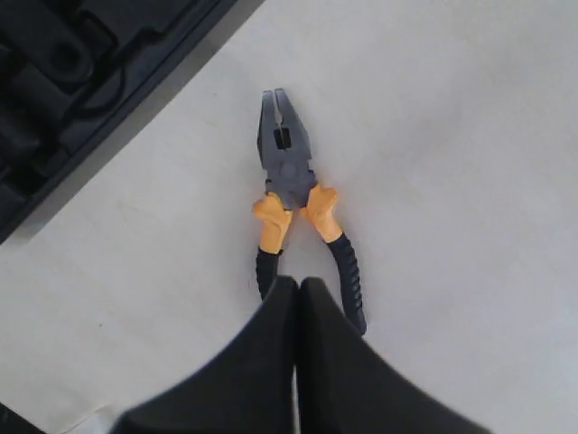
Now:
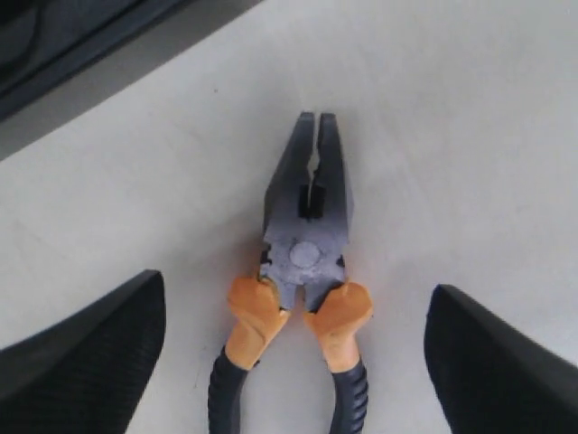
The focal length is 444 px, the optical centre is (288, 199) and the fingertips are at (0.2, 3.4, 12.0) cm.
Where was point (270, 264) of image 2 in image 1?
[270, 182]
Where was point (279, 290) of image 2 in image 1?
[280, 197]
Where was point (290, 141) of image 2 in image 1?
[262, 109]
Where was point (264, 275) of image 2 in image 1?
[269, 190]
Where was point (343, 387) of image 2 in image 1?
[337, 252]
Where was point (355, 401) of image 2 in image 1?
[347, 261]
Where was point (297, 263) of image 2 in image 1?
[286, 177]
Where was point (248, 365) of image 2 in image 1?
[276, 250]
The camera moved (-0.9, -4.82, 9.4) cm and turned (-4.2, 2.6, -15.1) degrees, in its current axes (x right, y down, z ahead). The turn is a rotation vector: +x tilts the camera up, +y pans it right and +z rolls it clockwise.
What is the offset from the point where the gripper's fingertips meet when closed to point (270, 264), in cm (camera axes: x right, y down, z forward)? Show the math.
Same point in image 1: (270, 182)
Lens distortion: small
With the camera's turn undone = (270, 182) rotated by (4.2, -2.6, 15.1) degrees = (259, 143)
Shift in y = 143 − 264 = -121 px
Pixels from centre = 143 − 199 = -56 px
Depth = (focal length × move down − pixels from centre × move ahead) / shift = (444 × (-4.82) − (-56) × 9.4) / (-121) = (-2140.08 − (-526.4)) / (-121) = -1613.68 / (-121) = 13.3 cm
Right of the camera = (x − centre x) × depth / focal length = (270 − 288) × 13.3 / 444 = -0.5 cm
Down from the camera = (y − centre y) × depth / focal length = (264 − 199) × 13.3 / 444 = 1.9 cm
From the fingertips = (right, down, depth) − fingertips = (-0.5, 1.9, 13.3) − (0.2, 3.4, 12.0) = (-0.7, -1.5, 1.3) cm
Between the fingers? no
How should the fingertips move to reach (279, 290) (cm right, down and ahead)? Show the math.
Same point in image 1: (280, 197)
Lens distortion: small
With the camera's turn undone = (280, 197) rotated by (4.2, -2.6, 15.1) degrees = (265, 160)
Shift in y = 160 − 290 = -130 px
Pixels from centre = 160 − 199 = -39 px
Depth = (focal length × move down − pixels from centre × move ahead) / shift = (444 × (-4.82) − (-39) × 9.4) / (-130) = (-2140.08 − (-366.6)) / (-130) = -1773.48 / (-130) = 13.6 cm
Right of the camera = (x − centre x) × depth / focal length = (279 − 288) × 13.6 / 444 = -0.3 cm
Down from the camera = (y − centre y) × depth / focal length = (290 − 199) × 13.6 / 444 = 2.8 cm
From the fingertips = (right, down, depth) − fingertips = (-0.3, 2.8, 13.6) − (0.2, 3.4, 12.0) = (-0.5, -0.6, 1.6) cm
Between the fingers? no
